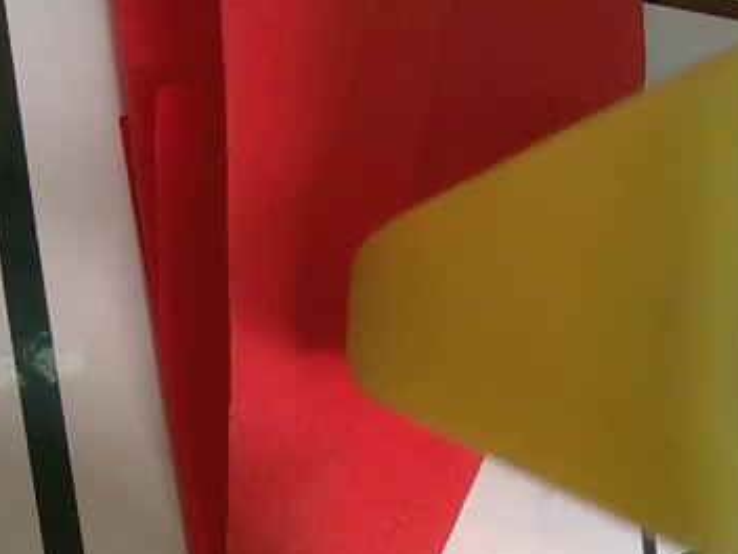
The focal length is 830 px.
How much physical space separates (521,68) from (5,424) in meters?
0.087

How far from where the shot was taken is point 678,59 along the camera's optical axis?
0.516 feet

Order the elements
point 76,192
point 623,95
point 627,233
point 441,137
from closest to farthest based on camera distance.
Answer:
point 627,233 < point 76,192 < point 441,137 < point 623,95

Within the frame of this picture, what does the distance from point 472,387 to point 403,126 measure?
0.049 m

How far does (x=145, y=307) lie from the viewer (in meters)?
0.085

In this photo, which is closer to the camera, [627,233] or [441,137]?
[627,233]

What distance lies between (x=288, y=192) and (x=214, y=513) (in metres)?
0.036

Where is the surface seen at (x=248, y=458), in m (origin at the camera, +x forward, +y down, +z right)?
(0.088, 0.020, -0.013)

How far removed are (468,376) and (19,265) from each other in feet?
0.142

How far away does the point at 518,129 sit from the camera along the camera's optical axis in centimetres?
12.4

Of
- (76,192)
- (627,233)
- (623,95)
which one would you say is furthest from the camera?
(623,95)

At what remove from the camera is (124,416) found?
82 millimetres

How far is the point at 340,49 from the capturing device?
0.101 m

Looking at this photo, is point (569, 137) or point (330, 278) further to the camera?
point (330, 278)

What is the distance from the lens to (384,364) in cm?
7.6

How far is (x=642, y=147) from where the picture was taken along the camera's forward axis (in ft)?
0.198

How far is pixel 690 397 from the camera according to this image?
2.19 inches

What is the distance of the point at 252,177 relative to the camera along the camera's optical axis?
91 mm

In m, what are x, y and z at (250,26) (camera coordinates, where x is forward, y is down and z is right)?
(0.093, -0.027, -0.013)

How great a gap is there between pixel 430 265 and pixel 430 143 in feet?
0.137

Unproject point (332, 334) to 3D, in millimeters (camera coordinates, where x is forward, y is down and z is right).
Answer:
(96, 7, -4)

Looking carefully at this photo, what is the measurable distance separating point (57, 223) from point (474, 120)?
0.200 ft

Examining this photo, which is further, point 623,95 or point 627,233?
point 623,95
